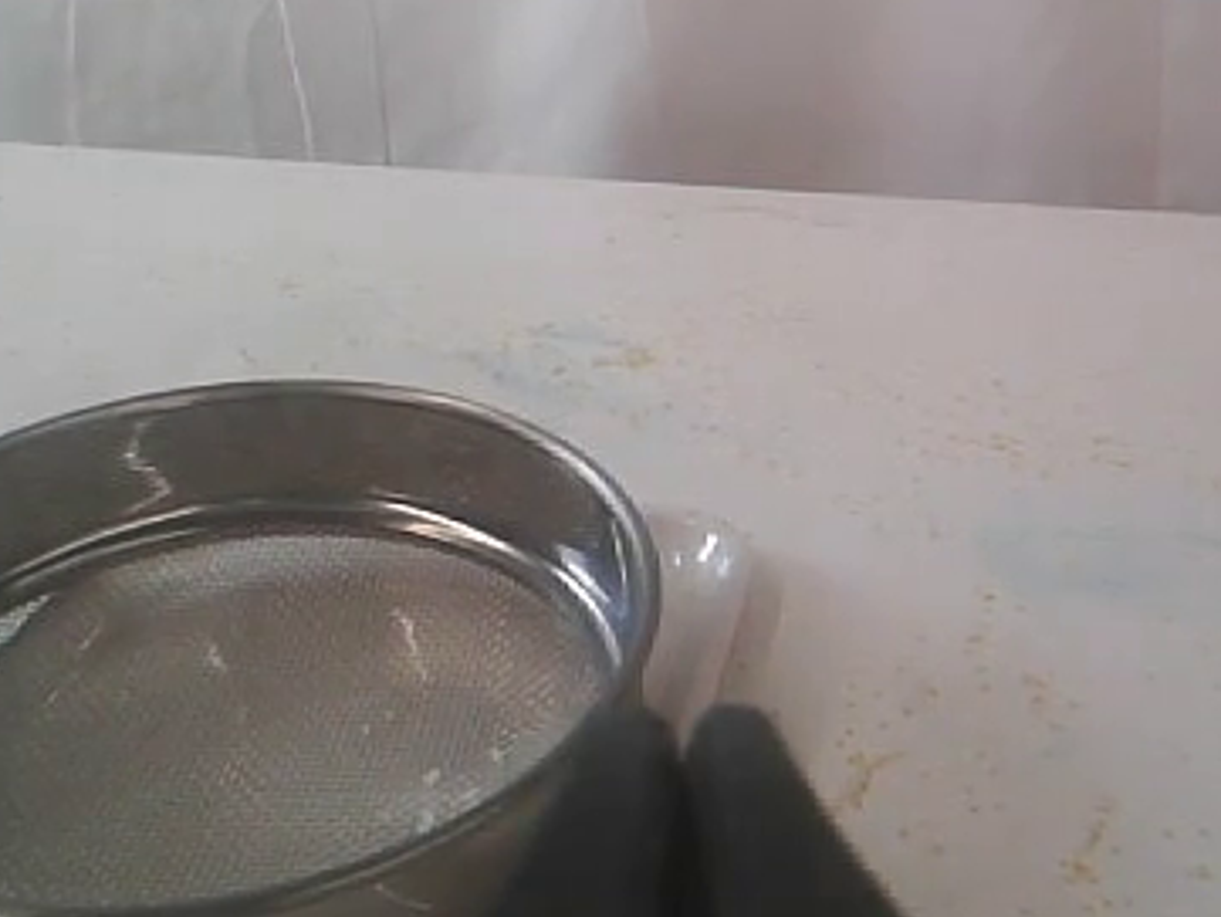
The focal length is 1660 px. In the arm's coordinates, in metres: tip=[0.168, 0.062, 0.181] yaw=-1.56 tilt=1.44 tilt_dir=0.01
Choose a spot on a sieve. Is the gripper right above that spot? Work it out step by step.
Sieve: at (197, 671)
Going straight down, the gripper lands: below the picture
Gap right in the picture ~ -0.122 m
Gap up in the picture ~ 0.270 m
Picture right, in the arm's axes = (cos(yaw), sin(yaw)) = (cos(-1.56), sin(-1.56)) = (0.011, -1.000)
Picture up, in the arm's axes = (-sin(yaw), cos(yaw)) = (1.000, 0.011)
Move = gap right * picture right + gap up * picture up = -0.122 * (0.011, -1.000) + 0.270 * (1.000, 0.011) = (0.269, 0.125) m
New position = tip + move = (0.168, 0.062) + (0.269, 0.125) = (0.437, 0.187) m
Distance to move = sqrt(0.269**2 + 0.125**2) = 0.297 m
Lined up (within 0.02 m)? 0.297 >= 0.02, so no
